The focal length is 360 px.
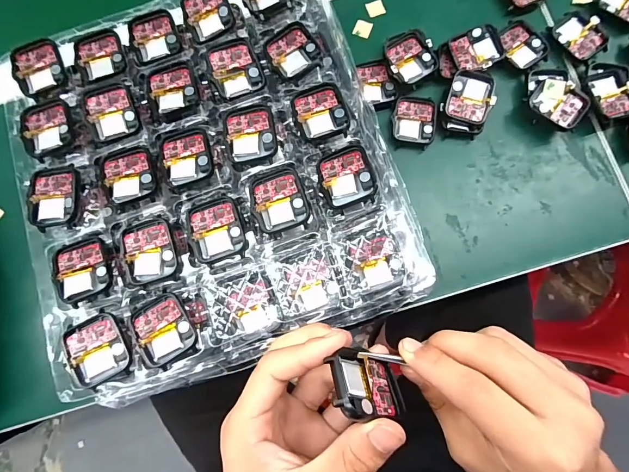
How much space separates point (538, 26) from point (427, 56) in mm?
109

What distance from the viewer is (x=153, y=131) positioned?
27.6 cm

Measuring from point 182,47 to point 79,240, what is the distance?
0.564 ft

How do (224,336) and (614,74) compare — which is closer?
(224,336)

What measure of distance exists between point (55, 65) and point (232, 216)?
7.69 inches

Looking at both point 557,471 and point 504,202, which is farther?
point 504,202

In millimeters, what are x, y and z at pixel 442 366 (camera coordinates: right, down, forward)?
(67, 68, 188)

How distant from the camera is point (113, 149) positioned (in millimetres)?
275

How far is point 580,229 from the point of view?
304 millimetres

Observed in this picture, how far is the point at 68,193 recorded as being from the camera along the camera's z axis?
0.264 m

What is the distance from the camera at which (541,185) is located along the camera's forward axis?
312 millimetres

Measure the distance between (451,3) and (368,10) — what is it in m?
0.078

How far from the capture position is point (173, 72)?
0.281 metres

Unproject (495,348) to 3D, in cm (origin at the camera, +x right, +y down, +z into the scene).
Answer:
(9.4, 5.8, 18.6)

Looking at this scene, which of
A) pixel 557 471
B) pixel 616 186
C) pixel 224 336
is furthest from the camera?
pixel 616 186

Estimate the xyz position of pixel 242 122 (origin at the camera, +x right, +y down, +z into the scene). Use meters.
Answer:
(-0.053, -0.084, 0.264)

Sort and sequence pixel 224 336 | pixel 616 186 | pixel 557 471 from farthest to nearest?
pixel 616 186
pixel 224 336
pixel 557 471

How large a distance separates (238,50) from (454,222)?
0.739 ft

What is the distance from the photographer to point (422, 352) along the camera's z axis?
0.198 m

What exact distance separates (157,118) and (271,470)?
0.818 feet

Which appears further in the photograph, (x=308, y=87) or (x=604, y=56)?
(x=604, y=56)

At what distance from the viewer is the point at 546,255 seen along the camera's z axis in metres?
0.301

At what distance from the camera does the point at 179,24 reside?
0.966 ft
